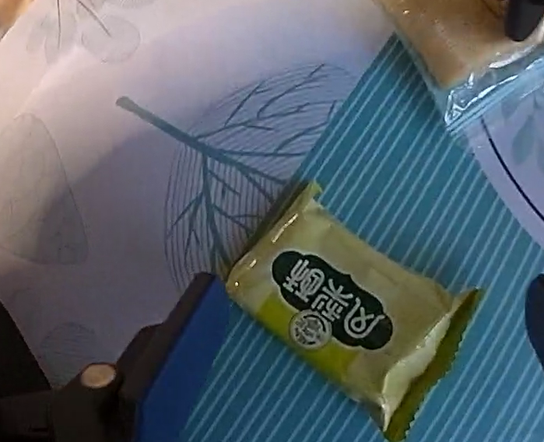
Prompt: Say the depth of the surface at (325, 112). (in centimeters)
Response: 16.5 cm.

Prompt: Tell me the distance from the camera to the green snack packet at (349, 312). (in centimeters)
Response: 12.8 cm.

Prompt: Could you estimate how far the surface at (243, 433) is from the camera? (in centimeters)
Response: 14.2 cm.

